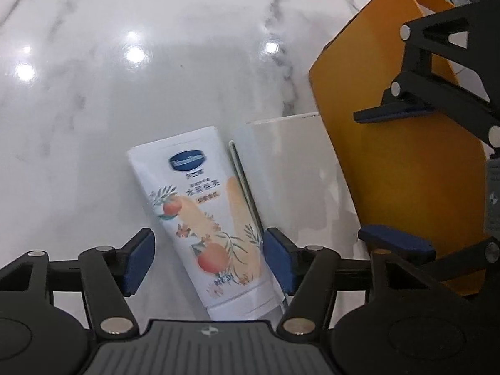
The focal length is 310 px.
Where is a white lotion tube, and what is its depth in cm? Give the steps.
Position in the image: (203, 212)
Opposite edges: (174, 246), (251, 216)
Span in the image = sqrt((251 - 174)^2 + (246 - 216)^2) = 83 px
Actual span: about 4.4 cm
Depth = focal length * actual span / span in the image = 310 * 4.4 / 83 = 16.4 cm
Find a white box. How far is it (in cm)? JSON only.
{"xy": [295, 175], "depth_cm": 16.9}
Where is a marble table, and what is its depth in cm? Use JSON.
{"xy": [40, 49], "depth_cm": 18.5}
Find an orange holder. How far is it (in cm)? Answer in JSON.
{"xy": [403, 150], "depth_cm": 14.9}
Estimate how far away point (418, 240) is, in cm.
12.2
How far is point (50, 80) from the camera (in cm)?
18.0
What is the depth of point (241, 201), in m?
0.17
